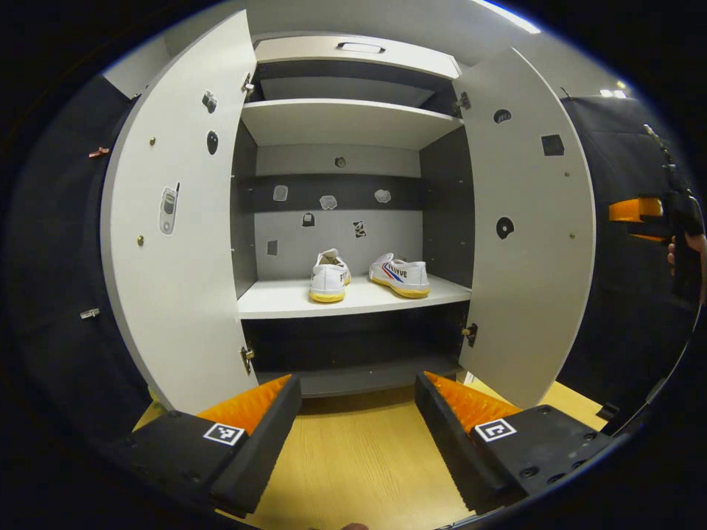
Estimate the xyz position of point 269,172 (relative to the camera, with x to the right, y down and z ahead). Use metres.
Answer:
(-0.241, -0.301, 0.596)

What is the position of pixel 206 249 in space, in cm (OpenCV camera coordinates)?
(-18.7, -2.3, 25.8)

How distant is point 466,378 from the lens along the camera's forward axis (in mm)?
493

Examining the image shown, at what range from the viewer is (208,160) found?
0.236m

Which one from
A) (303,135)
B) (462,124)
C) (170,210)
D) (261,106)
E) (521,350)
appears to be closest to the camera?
(170,210)

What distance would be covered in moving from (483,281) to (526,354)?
0.583 feet

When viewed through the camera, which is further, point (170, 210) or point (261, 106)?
point (261, 106)

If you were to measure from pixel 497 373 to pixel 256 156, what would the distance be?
83.2cm

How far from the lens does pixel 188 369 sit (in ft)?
0.566

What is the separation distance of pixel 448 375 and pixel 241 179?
69.3cm

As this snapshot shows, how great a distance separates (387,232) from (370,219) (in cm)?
6.5

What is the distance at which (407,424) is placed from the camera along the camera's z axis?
15.60 inches

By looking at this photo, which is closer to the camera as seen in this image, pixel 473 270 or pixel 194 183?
pixel 194 183

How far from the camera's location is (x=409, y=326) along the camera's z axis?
670 mm

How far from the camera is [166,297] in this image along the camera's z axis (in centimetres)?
16.2

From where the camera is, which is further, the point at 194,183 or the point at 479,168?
the point at 479,168

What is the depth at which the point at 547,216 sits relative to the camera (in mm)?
239

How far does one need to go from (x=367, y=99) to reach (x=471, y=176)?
0.437m

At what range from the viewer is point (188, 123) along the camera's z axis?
6.29 inches

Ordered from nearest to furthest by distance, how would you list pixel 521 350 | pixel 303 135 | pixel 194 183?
pixel 194 183 → pixel 521 350 → pixel 303 135

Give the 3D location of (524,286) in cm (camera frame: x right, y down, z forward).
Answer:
(26.3, 3.7, 29.1)

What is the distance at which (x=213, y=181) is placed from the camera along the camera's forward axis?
264 mm

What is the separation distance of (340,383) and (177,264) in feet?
1.260
